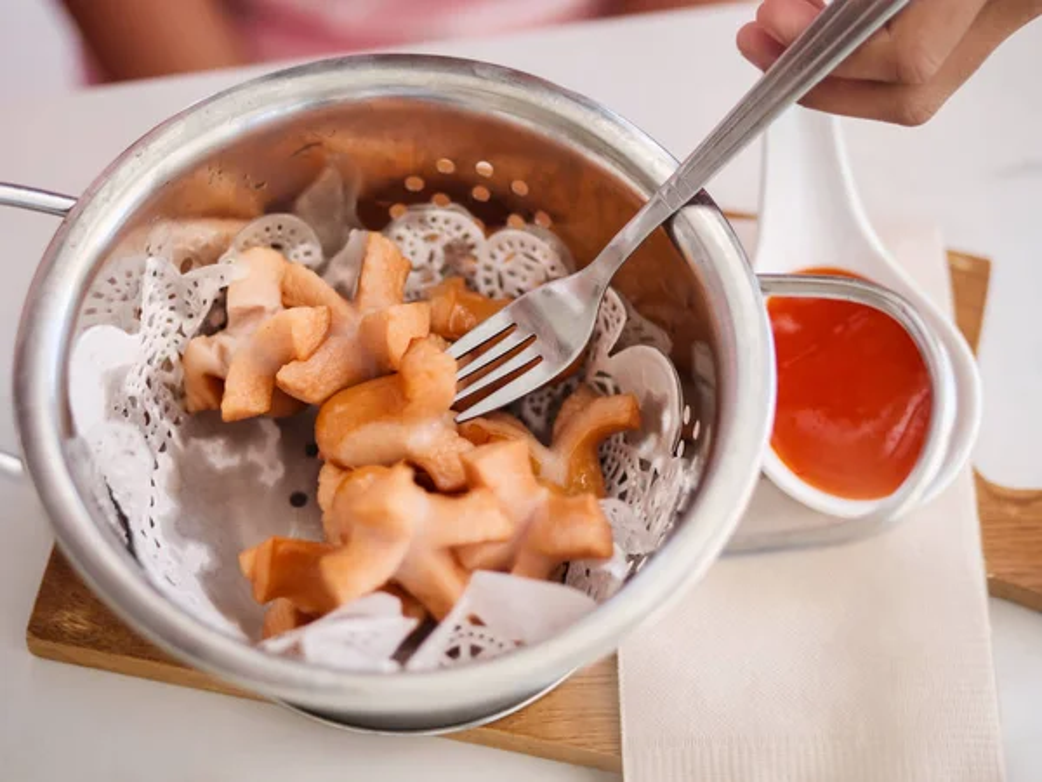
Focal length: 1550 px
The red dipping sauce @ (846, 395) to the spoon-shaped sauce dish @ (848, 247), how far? 4.2 cm.
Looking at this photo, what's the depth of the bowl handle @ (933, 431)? 33.0 cm.
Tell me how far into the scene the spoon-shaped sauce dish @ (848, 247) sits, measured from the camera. 38.0 cm.
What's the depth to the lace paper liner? 35.6 cm.
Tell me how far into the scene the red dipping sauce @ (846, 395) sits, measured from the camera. 36.0 cm.
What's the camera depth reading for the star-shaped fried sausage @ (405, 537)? 30.2 cm.
